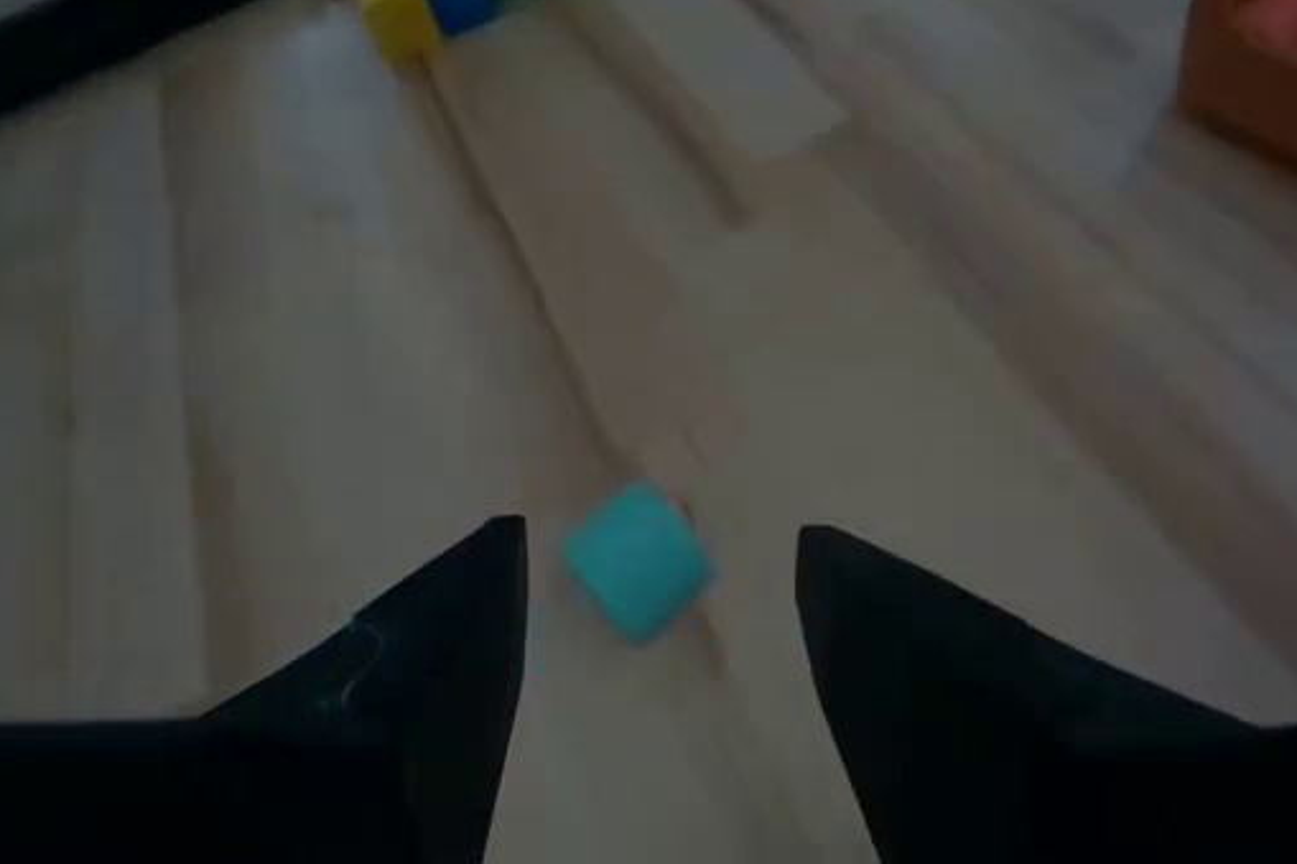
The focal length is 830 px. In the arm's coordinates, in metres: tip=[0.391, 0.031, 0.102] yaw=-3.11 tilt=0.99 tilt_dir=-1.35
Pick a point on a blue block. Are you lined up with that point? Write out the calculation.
Blue block: pixel (633, 554)
Where the gripper would land if it went straight down: (769, 748)
Gap right in the image ≈ -0.029 m
Gap up in the image ≈ 0.046 m
Image right, in the arm's axes = (cos(yaw), sin(yaw)) = (cos(-3.11), sin(-3.11)) = (-1.000, -0.032)
Image up, in the arm's axes = (-sin(yaw), cos(yaw)) = (0.032, -1.000)
Move = gap right × image right + gap up × image up = -0.029 × (-1.000, -0.032) + 0.046 × (0.032, -1.000) = (0.030, -0.045) m
Goal = tip + move = (0.391, 0.031) + (0.030, -0.045) = (0.421, -0.014) m
Distance to move = √(0.030² + (-0.045)²) = 0.054 m
Lined up (within 0.02 m)? 0.054 ≥ 0.02, so no
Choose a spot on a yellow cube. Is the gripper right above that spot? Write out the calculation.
Yellow cube: pixel (396, 8)
Where the gripper would land if it went straight down: (769, 748)
Gap right in the image ≈ -0.133 m
Gap up in the image ≈ 0.336 m
Image right, in the arm's axes = (cos(yaw), sin(yaw)) = (cos(-3.11), sin(-3.11)) = (-1.000, -0.032)
Image up, in the arm's axes = (-sin(yaw), cos(yaw)) = (0.032, -1.000)
Move = gap right × image right + gap up × image up = -0.133 × (-1.000, -0.032) + 0.336 × (0.032, -1.000) = (0.144, -0.332) m
Goal = tip + move = (0.391, 0.031) + (0.144, -0.332) = (0.535, -0.301) m
Distance to move = √(0.144² + (-0.332)²) = 0.362 m
Lined up (within 0.02 m)? 0.362 ≥ 0.02, so no
